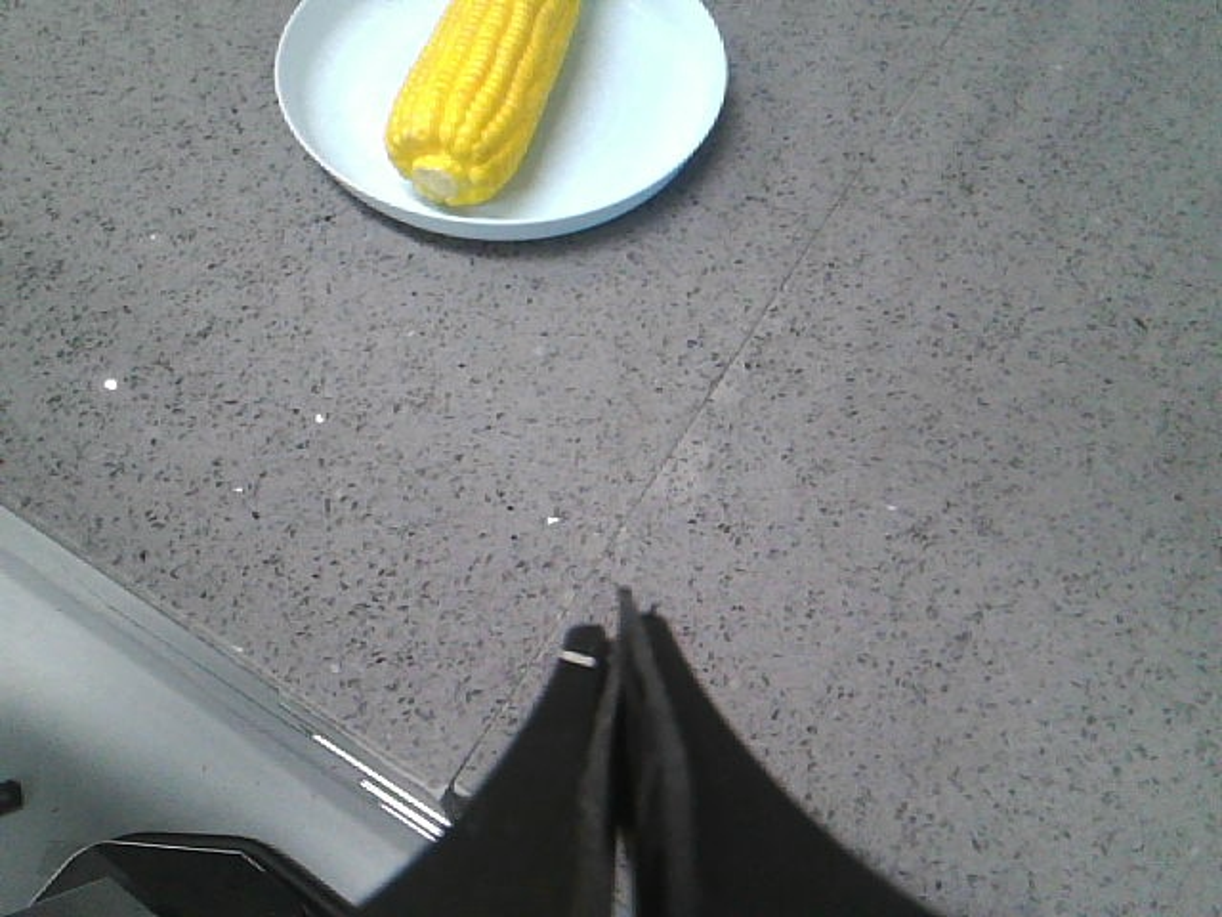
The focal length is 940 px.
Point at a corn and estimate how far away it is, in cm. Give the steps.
Position in the image: (478, 86)
Edges: (414, 64), (542, 115)
Apparent span = sqrt((542 - 414)^2 + (115 - 64)^2) = 138 px
True span: about 5.0 cm
Depth = focal length * true span / apparent span = 940 * 5.0 / 138 = 34.1 cm
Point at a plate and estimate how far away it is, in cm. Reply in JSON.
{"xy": [634, 104], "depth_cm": 40.4}
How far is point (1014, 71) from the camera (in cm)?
43.0
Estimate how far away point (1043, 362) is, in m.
0.35
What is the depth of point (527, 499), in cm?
30.9
